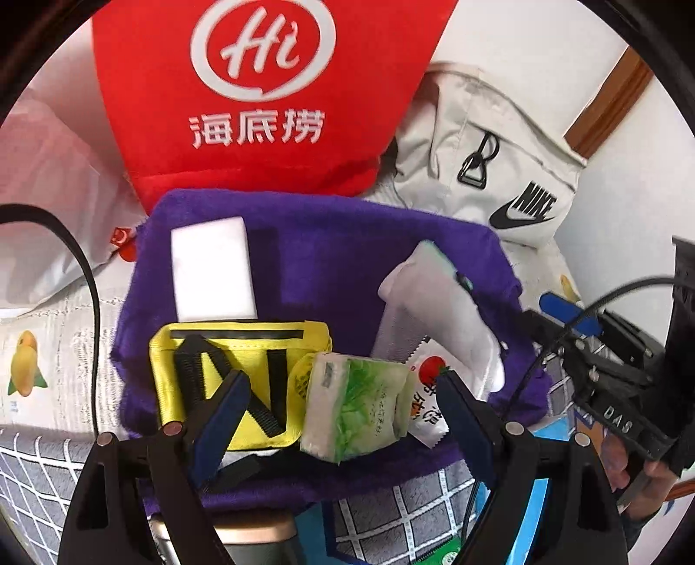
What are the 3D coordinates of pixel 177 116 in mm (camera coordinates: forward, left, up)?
(120, 110, 124)

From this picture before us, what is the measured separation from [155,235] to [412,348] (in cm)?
20.8

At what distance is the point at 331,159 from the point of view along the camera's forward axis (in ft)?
0.65

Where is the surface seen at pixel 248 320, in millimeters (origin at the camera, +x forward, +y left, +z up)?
(145, 54, -11)

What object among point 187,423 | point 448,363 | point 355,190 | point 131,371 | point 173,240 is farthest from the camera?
point 355,190

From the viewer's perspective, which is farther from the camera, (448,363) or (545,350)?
(448,363)

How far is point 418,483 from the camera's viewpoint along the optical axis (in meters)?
0.17

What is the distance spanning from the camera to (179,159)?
0.15 metres

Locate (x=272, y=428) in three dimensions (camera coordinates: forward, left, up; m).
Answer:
(0.128, 0.038, -0.068)

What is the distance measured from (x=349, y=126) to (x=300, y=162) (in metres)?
0.05

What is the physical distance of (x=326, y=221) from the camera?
0.709 feet

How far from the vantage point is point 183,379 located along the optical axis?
121 mm

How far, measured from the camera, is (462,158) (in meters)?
0.22

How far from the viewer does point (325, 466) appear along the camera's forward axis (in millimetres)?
145

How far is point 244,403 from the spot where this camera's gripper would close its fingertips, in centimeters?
5.1

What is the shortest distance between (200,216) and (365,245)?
0.470ft

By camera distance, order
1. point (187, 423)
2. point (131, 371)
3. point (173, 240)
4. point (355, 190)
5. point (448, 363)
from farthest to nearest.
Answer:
point (355, 190) → point (448, 363) → point (173, 240) → point (131, 371) → point (187, 423)

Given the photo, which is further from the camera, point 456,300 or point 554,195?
point 554,195

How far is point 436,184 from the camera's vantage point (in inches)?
9.36

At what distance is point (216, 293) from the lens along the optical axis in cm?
15.0

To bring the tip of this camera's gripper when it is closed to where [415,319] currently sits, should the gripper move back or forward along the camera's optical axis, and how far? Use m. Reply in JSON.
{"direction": "forward", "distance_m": 0.056}

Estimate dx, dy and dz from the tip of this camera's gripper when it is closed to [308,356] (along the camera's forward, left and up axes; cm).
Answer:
(0.4, 1.8, 0.7)

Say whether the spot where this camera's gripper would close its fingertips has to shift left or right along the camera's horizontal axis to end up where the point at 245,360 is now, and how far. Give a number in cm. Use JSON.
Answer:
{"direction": "left", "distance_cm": 5.2}

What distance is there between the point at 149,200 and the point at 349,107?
0.605ft

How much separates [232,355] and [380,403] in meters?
0.09

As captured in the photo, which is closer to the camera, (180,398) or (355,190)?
(180,398)

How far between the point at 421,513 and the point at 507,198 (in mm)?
316
